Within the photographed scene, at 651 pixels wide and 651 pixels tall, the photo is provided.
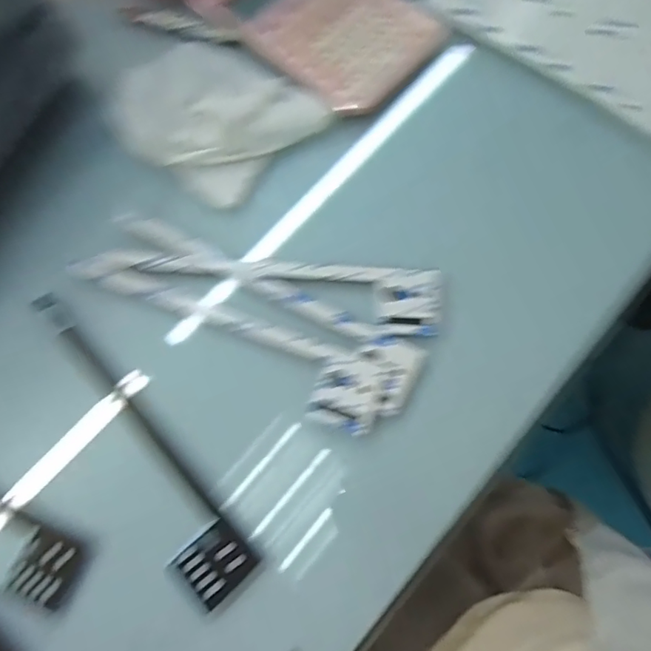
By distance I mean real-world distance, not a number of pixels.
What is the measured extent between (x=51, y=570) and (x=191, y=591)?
0.081 meters

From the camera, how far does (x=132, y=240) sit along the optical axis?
1.174 ft

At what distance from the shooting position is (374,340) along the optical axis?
12.87 inches

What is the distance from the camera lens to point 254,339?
33.2cm

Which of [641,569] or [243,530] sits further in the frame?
[641,569]

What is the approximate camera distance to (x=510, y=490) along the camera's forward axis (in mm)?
451

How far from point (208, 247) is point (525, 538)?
1.069ft

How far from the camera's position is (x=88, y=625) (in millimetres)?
291

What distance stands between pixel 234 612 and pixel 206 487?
68mm

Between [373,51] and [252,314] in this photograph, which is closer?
[252,314]

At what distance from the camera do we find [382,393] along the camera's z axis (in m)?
0.315

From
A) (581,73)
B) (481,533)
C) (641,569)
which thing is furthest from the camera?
(481,533)

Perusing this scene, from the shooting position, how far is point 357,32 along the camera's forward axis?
394 millimetres

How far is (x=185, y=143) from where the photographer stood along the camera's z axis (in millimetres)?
368

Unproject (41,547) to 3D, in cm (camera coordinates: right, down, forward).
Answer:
(-16.3, 12.7, 29.9)

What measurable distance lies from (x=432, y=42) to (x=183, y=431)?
1.092ft

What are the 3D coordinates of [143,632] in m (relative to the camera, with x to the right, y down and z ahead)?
(-0.101, 0.171, 0.290)

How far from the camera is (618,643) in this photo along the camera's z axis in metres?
0.280

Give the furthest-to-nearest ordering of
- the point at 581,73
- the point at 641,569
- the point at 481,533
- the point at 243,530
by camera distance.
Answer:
the point at 481,533, the point at 581,73, the point at 641,569, the point at 243,530

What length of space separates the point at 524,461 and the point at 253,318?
1.723 feet

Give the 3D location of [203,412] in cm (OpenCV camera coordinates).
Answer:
(-7.4, 5.3, 31.7)

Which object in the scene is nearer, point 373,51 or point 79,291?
point 79,291

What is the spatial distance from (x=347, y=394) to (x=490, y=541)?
20.1 cm
